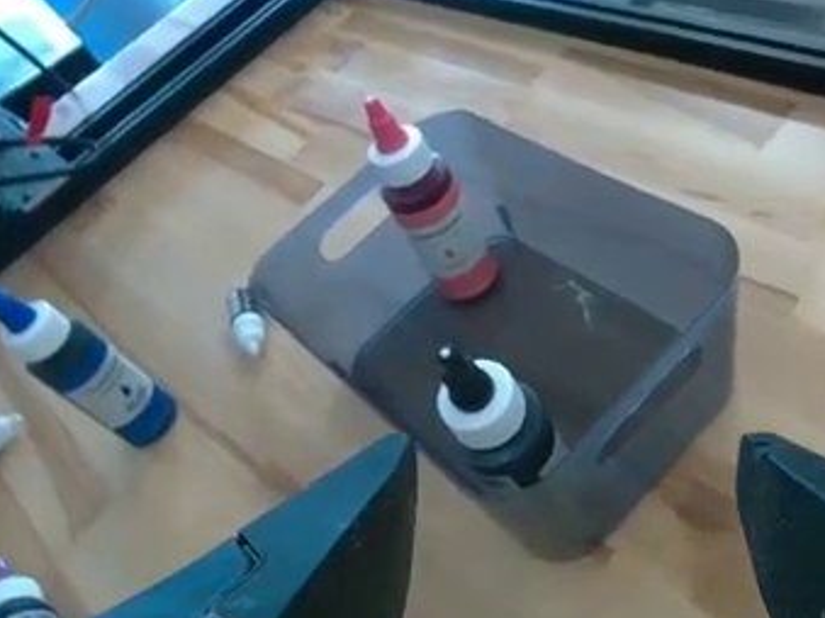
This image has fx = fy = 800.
How much jaw opening does the red-capped bottle seen at [422, 195] require (cm)? No need to be exact. Leave out the unit.
Answer:
3
I want to know how far the red-capped bottle seen at [422, 195] is from the camera. Use cm. No need to be exact. Leave out the unit.
Answer:
37
